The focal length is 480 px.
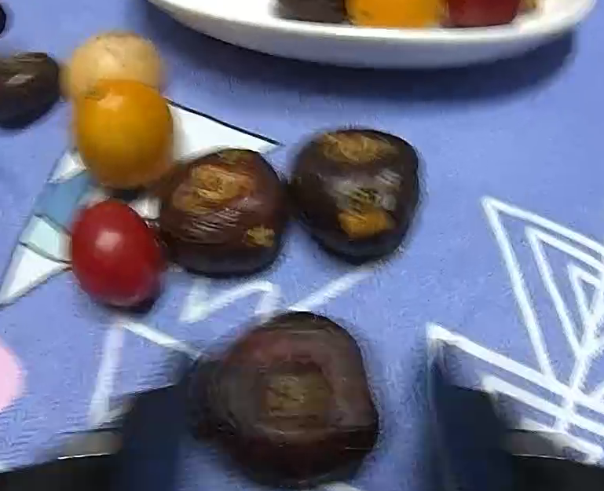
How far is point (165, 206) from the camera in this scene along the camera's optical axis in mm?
136

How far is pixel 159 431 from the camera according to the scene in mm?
92

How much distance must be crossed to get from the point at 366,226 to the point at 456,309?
3.6 centimetres

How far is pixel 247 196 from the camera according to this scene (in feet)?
0.44

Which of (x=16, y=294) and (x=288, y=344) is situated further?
(x=16, y=294)

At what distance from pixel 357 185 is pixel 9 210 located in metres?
0.13

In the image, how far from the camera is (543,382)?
118 millimetres

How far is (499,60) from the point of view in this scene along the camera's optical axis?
0.639 feet

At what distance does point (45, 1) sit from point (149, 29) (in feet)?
0.36

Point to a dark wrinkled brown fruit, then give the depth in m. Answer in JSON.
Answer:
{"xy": [288, 397], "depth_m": 0.102}

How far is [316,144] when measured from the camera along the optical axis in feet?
0.48

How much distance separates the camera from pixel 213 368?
11.0 cm

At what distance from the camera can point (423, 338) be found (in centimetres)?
12.8

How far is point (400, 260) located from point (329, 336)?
4.3 centimetres

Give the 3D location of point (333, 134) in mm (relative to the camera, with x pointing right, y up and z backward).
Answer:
(10, 34, -147)

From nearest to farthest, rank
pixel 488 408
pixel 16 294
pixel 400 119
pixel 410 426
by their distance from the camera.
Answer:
pixel 488 408 < pixel 410 426 < pixel 16 294 < pixel 400 119

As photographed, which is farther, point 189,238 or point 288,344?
point 189,238

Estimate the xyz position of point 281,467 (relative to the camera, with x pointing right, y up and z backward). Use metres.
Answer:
(-0.005, -0.049, -0.099)
